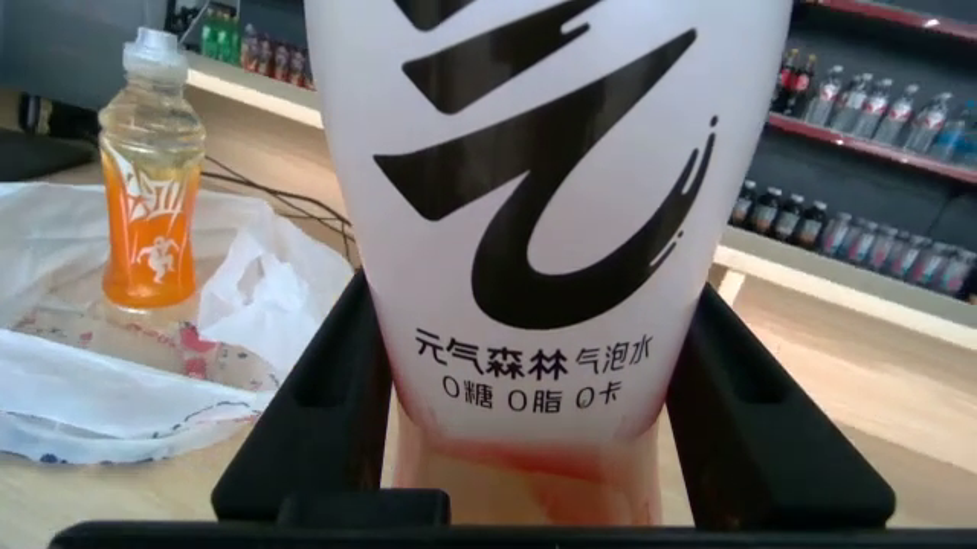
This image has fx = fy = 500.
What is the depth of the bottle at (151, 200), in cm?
38.9
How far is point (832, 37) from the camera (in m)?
1.651
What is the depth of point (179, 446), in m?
0.305
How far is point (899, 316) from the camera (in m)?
0.461
